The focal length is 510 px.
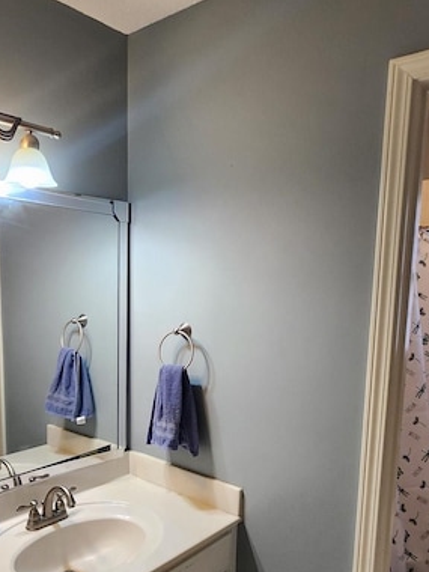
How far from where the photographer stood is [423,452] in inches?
96.1

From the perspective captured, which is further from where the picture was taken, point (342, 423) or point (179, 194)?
point (179, 194)

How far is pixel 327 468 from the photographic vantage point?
4.84 feet

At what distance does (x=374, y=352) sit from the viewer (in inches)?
55.2

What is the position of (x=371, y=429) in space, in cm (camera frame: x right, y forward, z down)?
(41, 139, 40)

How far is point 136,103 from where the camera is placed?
192 cm

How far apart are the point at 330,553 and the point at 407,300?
2.48 ft

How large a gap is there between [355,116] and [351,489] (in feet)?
3.30

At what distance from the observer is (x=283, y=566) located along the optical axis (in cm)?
154

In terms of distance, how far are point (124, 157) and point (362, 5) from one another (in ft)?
2.90

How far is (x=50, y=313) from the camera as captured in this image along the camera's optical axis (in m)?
1.76

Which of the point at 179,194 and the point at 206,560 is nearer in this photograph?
the point at 206,560

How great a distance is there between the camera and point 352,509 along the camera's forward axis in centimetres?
142

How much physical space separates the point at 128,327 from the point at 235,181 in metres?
0.67

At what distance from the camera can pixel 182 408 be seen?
66.1 inches

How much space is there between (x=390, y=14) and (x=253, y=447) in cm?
123

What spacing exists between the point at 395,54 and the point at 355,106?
5.3 inches

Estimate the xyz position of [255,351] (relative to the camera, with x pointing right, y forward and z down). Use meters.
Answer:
(0.12, 1.62, 0.22)

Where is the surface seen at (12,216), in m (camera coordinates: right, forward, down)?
(-0.65, 1.61, -0.21)

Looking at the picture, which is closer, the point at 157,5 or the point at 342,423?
the point at 342,423

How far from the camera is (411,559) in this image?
94.0 inches
